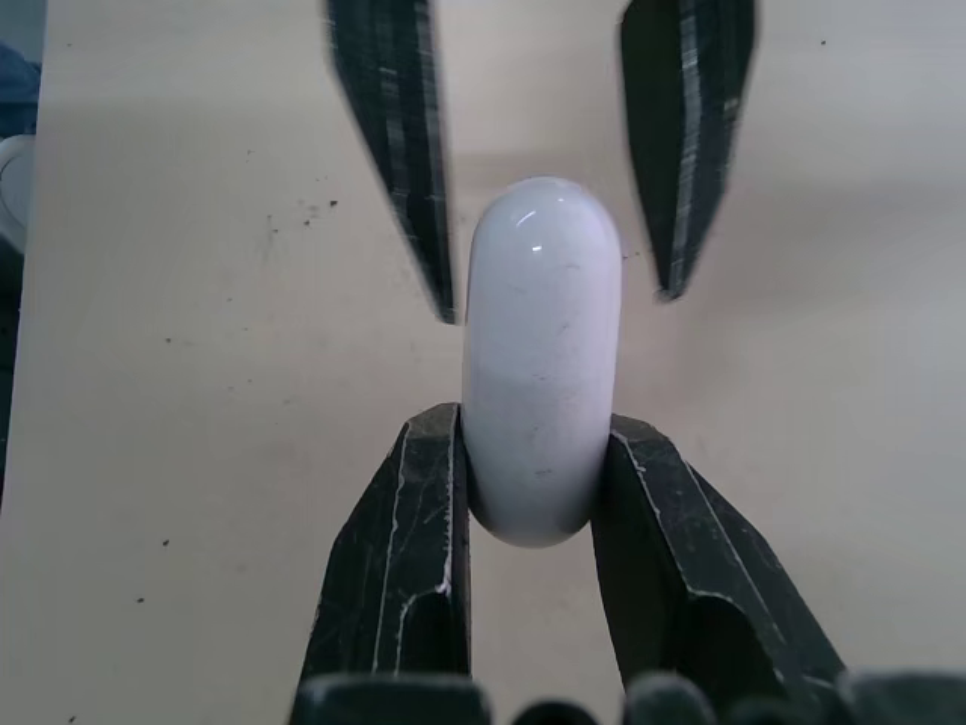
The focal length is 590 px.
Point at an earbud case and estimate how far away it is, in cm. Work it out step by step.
Location: (542, 325)
Opposite edges: (463, 357), (614, 367)
Span in the image = sqrt((614 - 463)^2 + (367 - 357)^2) = 151 px
Real span ≈ 2.0 cm
Distance from the camera = focal length * real span / span in the image = 590 * 2.0 / 151 = 7.8 cm
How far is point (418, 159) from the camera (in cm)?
8.3
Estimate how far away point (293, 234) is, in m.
0.165
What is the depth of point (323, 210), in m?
0.167
